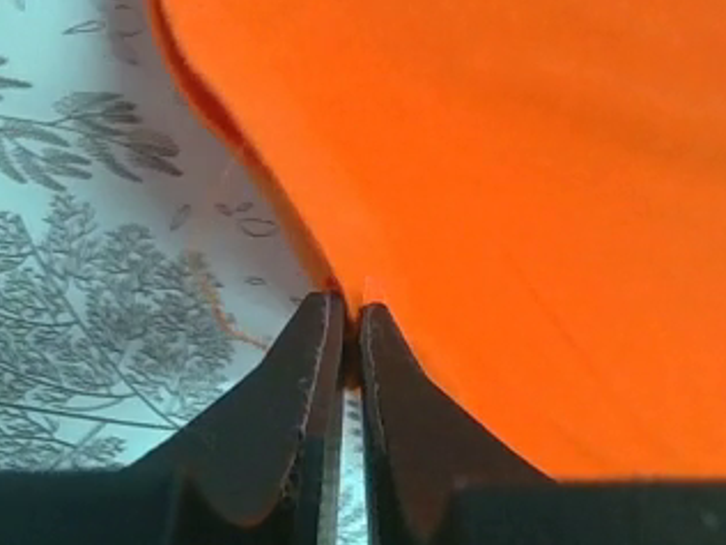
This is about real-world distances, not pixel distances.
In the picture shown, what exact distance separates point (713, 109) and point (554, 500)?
275 mm

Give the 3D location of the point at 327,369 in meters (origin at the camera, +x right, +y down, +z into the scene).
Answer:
(-0.005, 0.013, 0.122)

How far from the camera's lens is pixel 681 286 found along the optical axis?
282 millimetres

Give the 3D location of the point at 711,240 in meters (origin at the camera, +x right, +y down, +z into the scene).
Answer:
(0.110, -0.010, 0.285)

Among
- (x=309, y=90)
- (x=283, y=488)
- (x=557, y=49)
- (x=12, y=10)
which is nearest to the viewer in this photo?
(x=283, y=488)

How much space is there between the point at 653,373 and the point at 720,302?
33 millimetres

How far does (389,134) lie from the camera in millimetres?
247

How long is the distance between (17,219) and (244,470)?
155 millimetres

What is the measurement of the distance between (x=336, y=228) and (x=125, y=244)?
5.4 cm

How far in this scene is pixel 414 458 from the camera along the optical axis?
0.084 metres

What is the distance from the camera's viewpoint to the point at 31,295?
0.216 m

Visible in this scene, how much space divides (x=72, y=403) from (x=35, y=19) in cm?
9.4

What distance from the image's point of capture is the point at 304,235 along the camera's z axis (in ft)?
0.771

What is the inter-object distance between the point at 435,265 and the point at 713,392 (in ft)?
0.344

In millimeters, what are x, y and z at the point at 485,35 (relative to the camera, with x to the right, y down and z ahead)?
(35, -68, 254)

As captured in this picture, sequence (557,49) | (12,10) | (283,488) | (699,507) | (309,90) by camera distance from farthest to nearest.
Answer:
1. (557,49)
2. (309,90)
3. (12,10)
4. (283,488)
5. (699,507)

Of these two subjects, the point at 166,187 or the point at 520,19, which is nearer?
the point at 166,187

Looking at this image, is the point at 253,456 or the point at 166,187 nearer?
the point at 253,456

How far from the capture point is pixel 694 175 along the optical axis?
0.923ft

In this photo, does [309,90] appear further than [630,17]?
No

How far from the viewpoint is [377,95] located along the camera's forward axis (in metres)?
0.245

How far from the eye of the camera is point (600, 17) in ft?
0.881

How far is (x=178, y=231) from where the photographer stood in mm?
228
